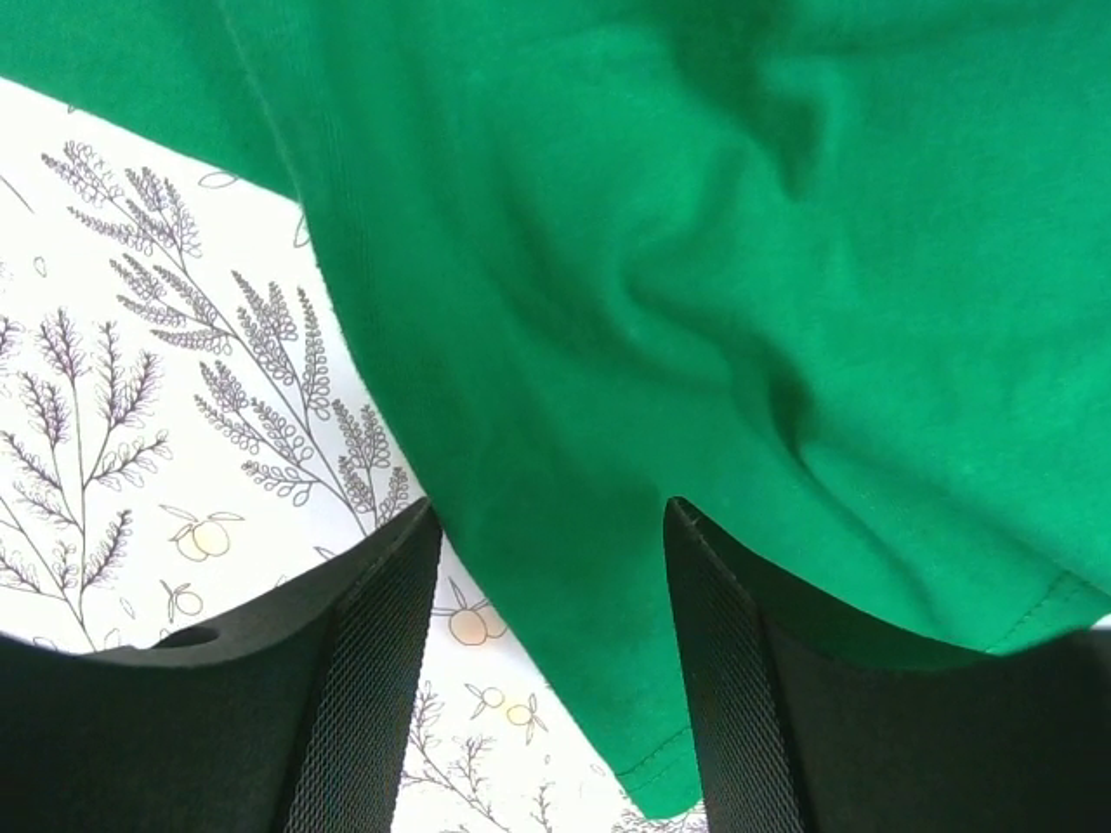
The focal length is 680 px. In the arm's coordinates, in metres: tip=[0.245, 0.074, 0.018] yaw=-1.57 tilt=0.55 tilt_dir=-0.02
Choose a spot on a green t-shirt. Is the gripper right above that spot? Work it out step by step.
Green t-shirt: at (761, 261)
Where the gripper would land: (549, 504)
Gap right in the image ~ 0.040 m
Gap up in the image ~ 0.054 m
Image right, in the arm's axes = (cos(yaw), sin(yaw)) = (cos(-1.57), sin(-1.57)) = (0.001, -1.000)
Image up, in the arm's axes = (-sin(yaw), cos(yaw)) = (1.000, 0.001)
Move = gap right * image right + gap up * image up = 0.040 * (0.001, -1.000) + 0.054 * (1.000, 0.001) = (0.054, -0.040) m
Goal = tip + move = (0.245, 0.074) + (0.054, -0.040) = (0.299, 0.034) m
Distance to move = sqrt(0.054**2 + (-0.040)**2) = 0.067 m
Lined up (within 0.02 m)? 0.067 >= 0.02, so no
